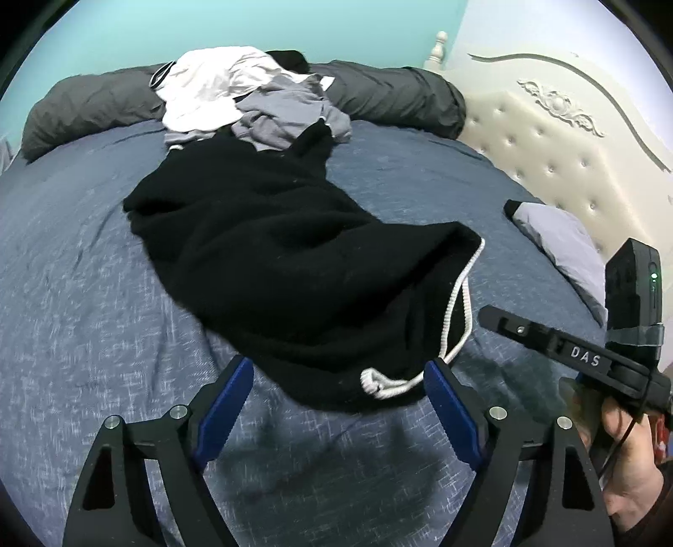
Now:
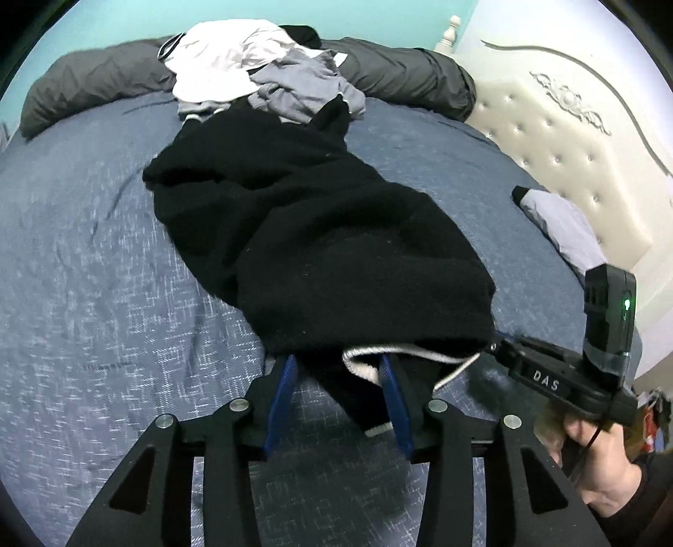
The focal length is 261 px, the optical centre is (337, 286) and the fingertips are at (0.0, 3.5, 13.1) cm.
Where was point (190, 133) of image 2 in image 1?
[167, 163]
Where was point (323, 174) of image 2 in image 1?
[286, 201]
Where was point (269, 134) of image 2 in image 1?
[241, 163]
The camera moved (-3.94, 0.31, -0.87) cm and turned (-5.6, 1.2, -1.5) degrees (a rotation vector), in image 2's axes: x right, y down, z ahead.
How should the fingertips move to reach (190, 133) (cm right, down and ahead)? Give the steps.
In image 1: (167, 163)
Lens distortion: too large to triangulate
Estimated depth ≈ 21.0 cm
Right of the camera ≈ -15.6 cm
Down from the camera ≈ -16.3 cm
From the fingertips = (right, down, depth) - fingertips = (-15.6, -16.3, 21.0) - (0.0, 3.5, 13.1) = (-15.6, -19.8, 7.9) cm
Is that point where the fingertips would close? no
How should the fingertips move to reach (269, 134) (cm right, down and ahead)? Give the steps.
In image 1: (241, 163)
Lens distortion: too large to triangulate
Estimated depth ≈ 24.1 cm
Right of the camera ≈ -7.3 cm
Down from the camera ≈ -16.5 cm
From the fingertips = (right, down, depth) - fingertips = (-7.3, -16.5, 24.1) - (0.0, 3.5, 13.1) = (-7.3, -20.0, 11.0) cm
Is that point where the fingertips would close? no
